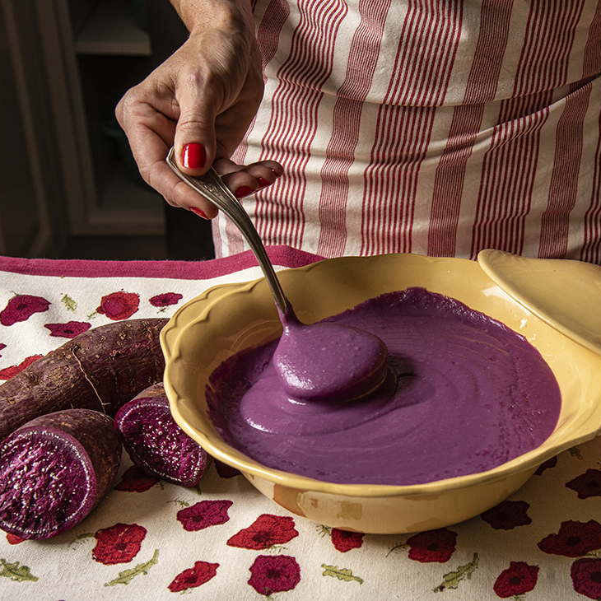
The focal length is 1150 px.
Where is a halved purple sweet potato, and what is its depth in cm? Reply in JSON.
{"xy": [160, 440], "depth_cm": 73.3}
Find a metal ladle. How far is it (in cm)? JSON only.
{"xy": [297, 337], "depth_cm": 75.2}
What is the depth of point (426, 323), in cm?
82.1
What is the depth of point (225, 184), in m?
0.792
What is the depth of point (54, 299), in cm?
92.4
